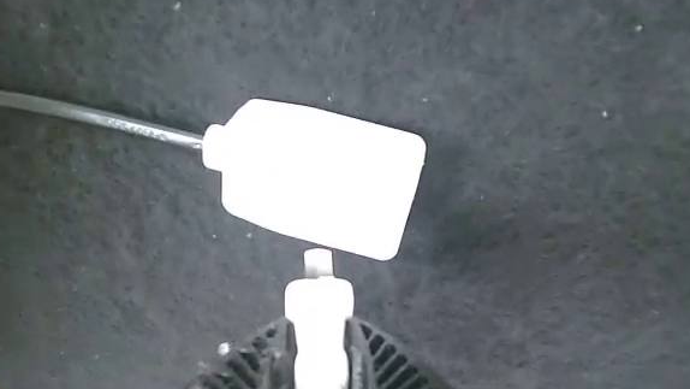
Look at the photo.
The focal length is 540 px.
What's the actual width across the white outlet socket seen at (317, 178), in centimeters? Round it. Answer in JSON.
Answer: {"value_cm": 3}
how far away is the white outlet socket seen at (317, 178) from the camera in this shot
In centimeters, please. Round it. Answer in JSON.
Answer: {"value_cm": 14}
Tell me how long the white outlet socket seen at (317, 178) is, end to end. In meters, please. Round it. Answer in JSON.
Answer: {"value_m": 0.06}
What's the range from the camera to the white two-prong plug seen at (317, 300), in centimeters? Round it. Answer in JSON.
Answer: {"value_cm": 13}
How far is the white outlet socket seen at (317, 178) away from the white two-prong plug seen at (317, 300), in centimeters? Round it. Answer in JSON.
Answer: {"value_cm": 3}
